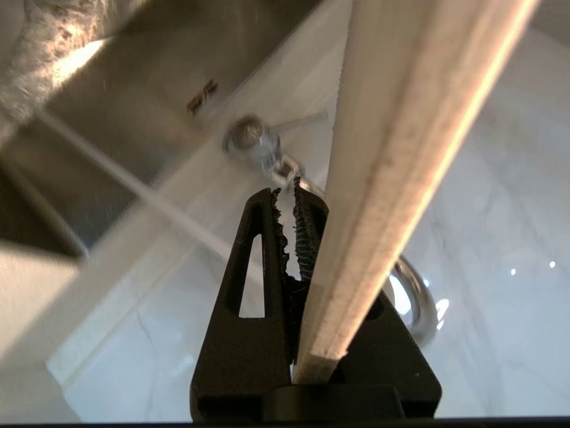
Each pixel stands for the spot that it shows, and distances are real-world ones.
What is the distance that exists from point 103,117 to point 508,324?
0.621 metres

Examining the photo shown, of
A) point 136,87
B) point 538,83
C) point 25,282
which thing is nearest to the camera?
point 25,282

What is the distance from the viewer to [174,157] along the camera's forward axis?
1.591ft

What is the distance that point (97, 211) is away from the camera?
1.523 ft

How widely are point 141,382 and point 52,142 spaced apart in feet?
1.178

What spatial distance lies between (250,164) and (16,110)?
0.325 meters

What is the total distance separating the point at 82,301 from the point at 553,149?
728 mm

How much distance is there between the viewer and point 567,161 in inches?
24.00

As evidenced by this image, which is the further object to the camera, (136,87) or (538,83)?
(538,83)

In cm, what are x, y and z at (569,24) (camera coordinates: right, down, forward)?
(44.5, -29.8, 63.4)

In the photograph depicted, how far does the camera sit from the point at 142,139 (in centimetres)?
48.4

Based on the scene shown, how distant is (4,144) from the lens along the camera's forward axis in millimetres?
468

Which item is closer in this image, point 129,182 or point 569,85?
point 129,182

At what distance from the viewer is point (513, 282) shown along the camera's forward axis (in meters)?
0.565

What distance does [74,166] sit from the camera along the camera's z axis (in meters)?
0.472

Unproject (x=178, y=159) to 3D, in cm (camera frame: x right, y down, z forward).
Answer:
(-14.0, -7.1, 48.6)

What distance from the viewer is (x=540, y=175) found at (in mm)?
608

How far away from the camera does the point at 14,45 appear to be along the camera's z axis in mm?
418

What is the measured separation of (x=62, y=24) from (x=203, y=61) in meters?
0.180

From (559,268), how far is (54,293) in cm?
67.1

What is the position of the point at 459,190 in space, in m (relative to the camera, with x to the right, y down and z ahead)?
(0.270, -0.037, 0.616)

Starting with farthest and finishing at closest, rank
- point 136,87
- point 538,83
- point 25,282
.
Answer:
point 538,83 → point 136,87 → point 25,282
